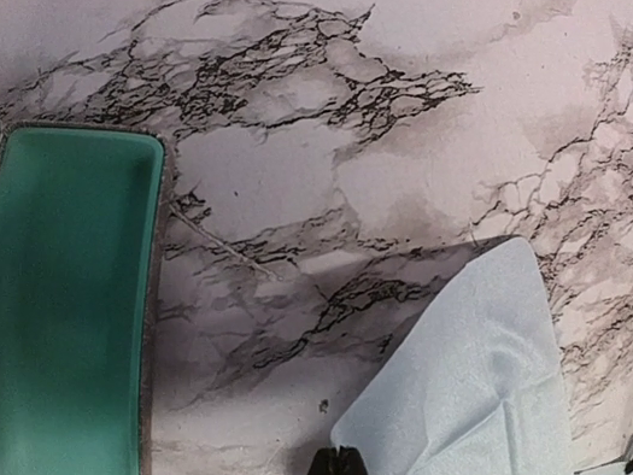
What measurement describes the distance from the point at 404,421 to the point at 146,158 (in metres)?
0.132

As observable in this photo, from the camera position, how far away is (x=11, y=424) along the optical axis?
0.119 meters

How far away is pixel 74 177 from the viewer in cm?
12.8

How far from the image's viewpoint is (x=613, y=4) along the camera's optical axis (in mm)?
183

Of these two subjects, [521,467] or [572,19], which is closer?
[521,467]

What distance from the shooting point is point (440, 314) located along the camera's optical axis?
0.484 feet

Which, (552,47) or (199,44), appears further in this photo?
(552,47)

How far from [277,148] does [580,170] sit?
14.2 cm

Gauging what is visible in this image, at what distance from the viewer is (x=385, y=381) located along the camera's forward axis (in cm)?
14.3

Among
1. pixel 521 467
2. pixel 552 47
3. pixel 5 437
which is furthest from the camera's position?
pixel 552 47

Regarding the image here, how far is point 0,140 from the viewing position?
0.112m

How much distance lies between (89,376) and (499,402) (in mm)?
162

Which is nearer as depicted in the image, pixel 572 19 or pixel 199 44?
pixel 199 44

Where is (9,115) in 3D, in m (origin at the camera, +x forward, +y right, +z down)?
(0.129, -0.126, -0.051)

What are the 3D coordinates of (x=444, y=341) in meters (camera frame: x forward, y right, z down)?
(0.147, 0.049, 0.040)

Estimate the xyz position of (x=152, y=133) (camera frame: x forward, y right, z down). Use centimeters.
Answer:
(12.7, -5.5, -3.5)

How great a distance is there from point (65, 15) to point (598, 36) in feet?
0.896

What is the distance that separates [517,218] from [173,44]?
6.20 inches

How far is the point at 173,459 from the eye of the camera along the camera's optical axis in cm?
13.1

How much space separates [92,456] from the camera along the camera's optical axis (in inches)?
4.89

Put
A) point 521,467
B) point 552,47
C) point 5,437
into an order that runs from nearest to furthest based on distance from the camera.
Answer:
point 5,437
point 521,467
point 552,47

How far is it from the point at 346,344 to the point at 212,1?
5.72 inches

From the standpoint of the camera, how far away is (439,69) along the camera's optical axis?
0.157 meters
